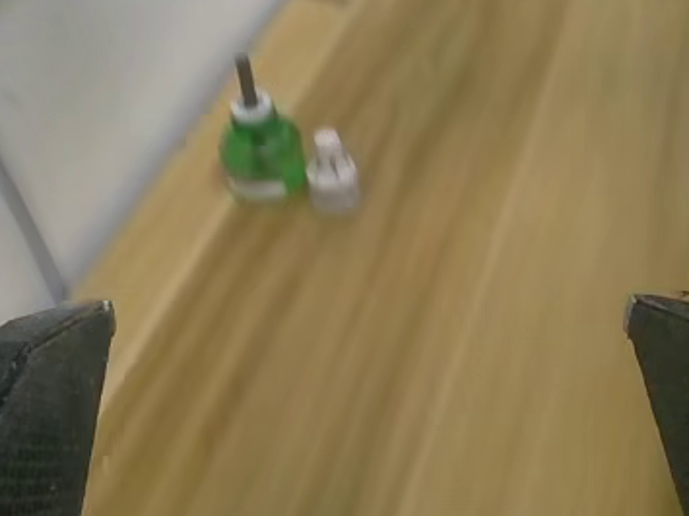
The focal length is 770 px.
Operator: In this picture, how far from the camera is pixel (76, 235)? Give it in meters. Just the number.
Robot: 0.387
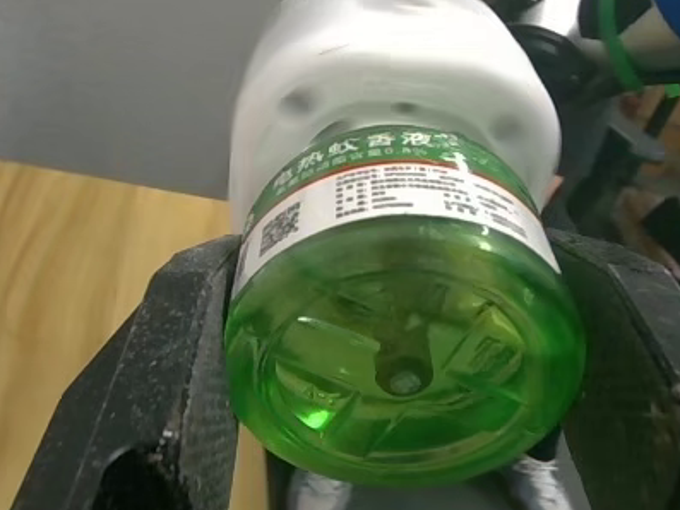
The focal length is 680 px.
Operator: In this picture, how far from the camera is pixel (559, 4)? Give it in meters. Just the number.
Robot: 0.323
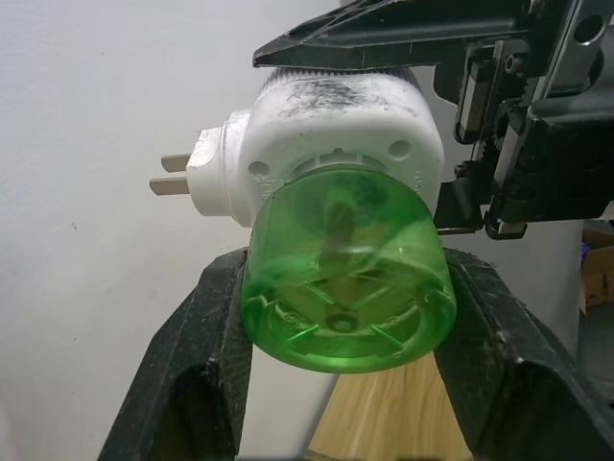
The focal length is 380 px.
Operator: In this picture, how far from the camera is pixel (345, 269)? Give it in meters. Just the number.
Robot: 0.066
